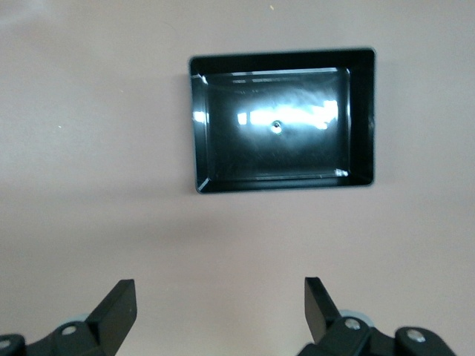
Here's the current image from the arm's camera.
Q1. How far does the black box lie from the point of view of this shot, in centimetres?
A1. 60.3

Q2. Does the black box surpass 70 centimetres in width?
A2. no

